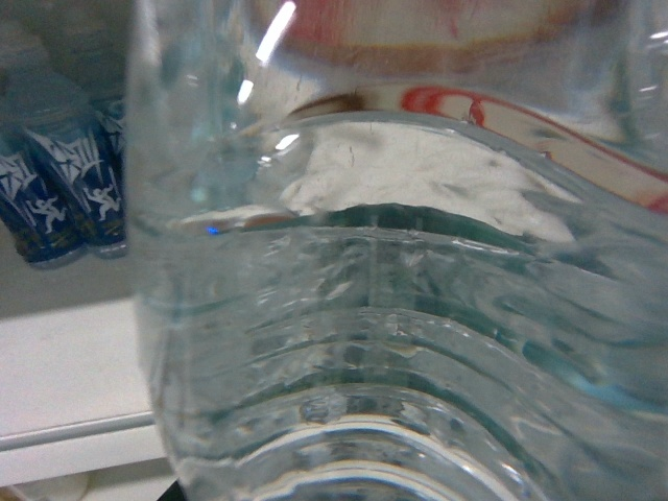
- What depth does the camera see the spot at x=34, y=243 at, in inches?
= 17.0
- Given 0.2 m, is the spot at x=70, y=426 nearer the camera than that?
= no
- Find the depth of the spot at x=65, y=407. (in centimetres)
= 30.3
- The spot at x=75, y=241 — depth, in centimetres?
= 45.3
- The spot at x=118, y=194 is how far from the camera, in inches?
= 17.0
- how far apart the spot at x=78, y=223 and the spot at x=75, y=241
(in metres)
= 0.032
